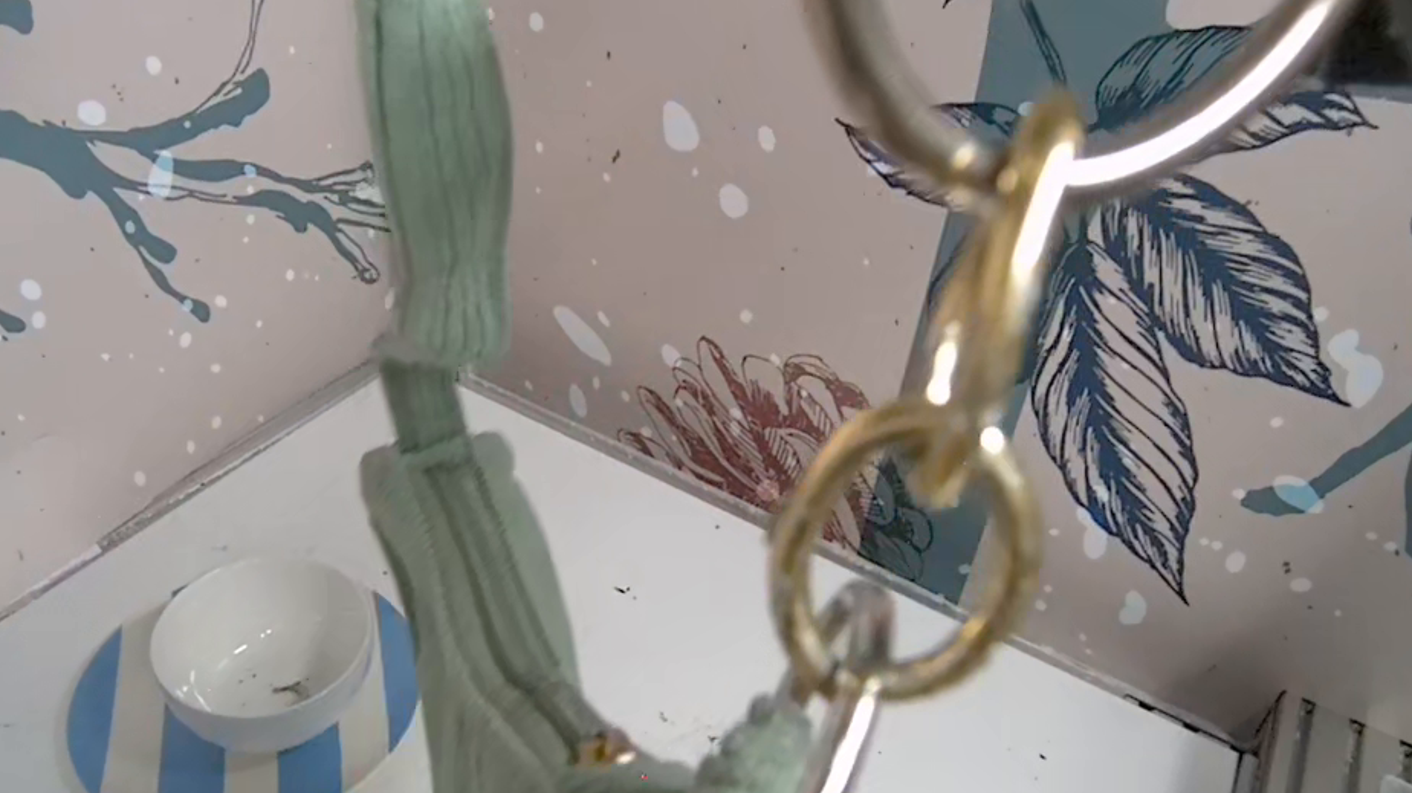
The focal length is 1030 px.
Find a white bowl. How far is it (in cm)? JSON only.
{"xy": [268, 628], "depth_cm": 62.0}
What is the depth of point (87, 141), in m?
0.666
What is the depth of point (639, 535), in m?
0.769
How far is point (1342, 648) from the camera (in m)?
0.665
